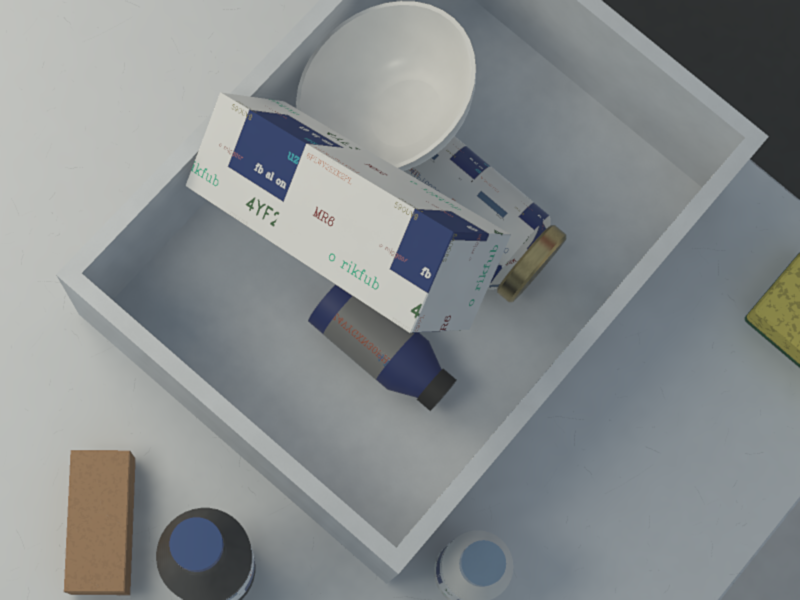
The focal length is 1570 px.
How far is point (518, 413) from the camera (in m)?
1.043
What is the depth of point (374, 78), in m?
1.147
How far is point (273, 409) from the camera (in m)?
1.149
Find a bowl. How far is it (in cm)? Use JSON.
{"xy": [392, 81], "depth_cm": 114.4}
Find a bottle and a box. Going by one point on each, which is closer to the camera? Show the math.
Bottle: pixel (206, 556), depth ~ 89.7 cm
Box: pixel (100, 522), depth ~ 108.2 cm
Comparison: 89.7 < 108.2
Closer: bottle
